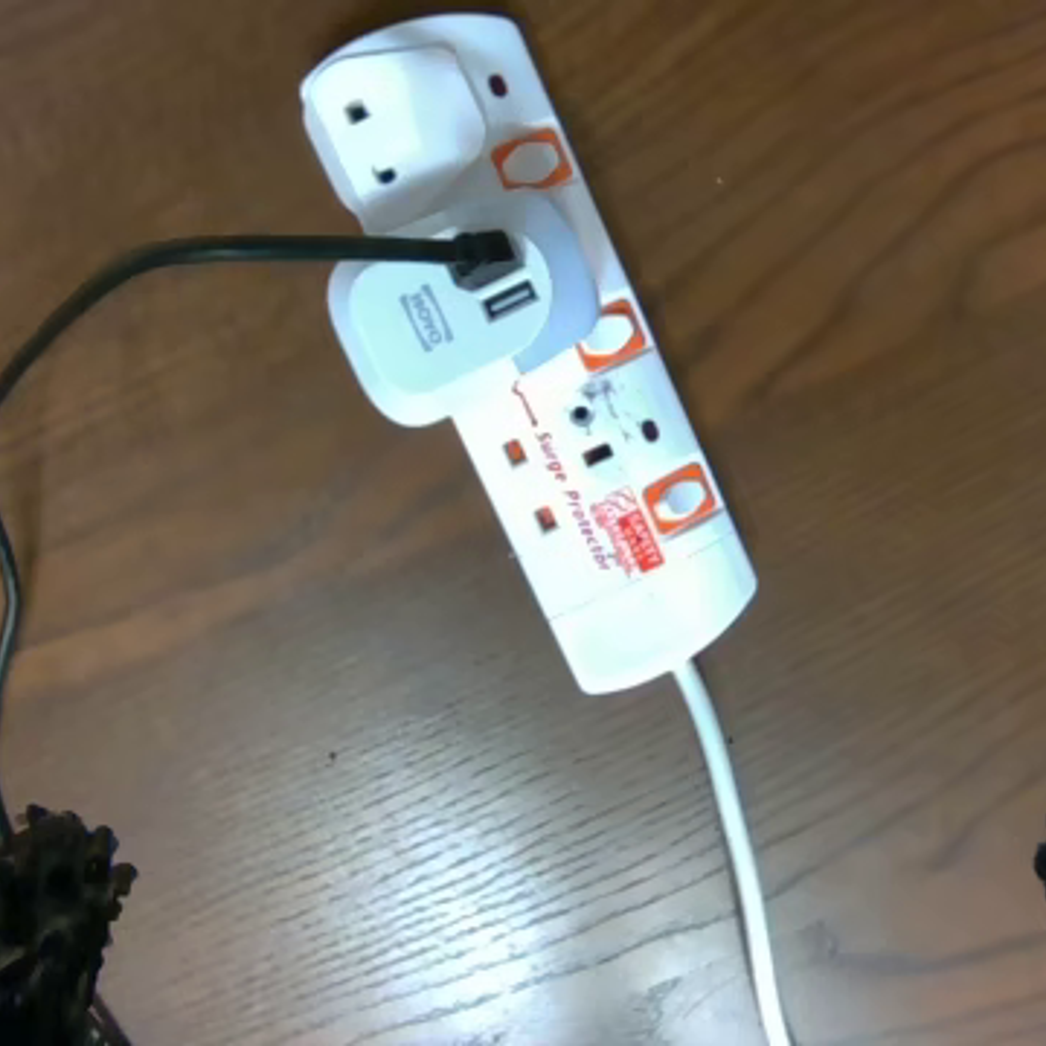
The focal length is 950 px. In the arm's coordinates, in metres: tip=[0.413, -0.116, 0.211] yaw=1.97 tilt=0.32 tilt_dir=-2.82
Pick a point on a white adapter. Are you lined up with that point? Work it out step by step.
White adapter: pixel (521, 358)
Going straight down, the gripper lands at: (527, 563)
Offset right in the image ≈ -0.002 m
Offset up in the image ≈ 0.059 m
Image right, in the arm's axes = (cos(yaw), sin(yaw)) = (cos(1.97), sin(1.97)) = (-0.389, 0.921)
Image up, in the arm's axes = (-sin(yaw), cos(yaw)) = (-0.921, -0.389)
Move = offset right × image right + offset up × image up = -0.002 × (-0.389, 0.921) + 0.059 × (-0.921, -0.389) = (-0.054, -0.025) m
Target = tip + move = (0.413, -0.116) + (-0.054, -0.025) = (0.359, -0.141) m
Distance to move = √((-0.054)² + (-0.025)²) = 0.060 m
Lined up (within 0.02 m)? 0.060 ≥ 0.02, so no
